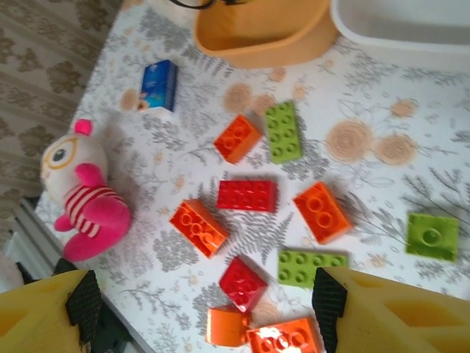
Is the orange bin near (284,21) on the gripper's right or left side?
Right.
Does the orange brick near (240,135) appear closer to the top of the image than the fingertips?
Yes.
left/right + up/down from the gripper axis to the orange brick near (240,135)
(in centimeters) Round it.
4 cm to the right, 6 cm down.
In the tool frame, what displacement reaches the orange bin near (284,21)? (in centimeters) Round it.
10 cm to the right, 5 cm up, 35 cm forward.
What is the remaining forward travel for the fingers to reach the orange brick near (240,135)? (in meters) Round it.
Roughly 0.28 m.
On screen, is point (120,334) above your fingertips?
No.
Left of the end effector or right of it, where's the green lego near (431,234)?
Right.
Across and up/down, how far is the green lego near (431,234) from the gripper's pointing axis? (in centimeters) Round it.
17 cm to the right, 8 cm down.
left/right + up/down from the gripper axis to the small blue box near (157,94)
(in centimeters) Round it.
6 cm to the left, 5 cm down.
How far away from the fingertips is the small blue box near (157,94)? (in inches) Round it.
Roughly 16 in.
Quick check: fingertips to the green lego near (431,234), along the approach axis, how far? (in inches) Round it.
Roughly 5 in.
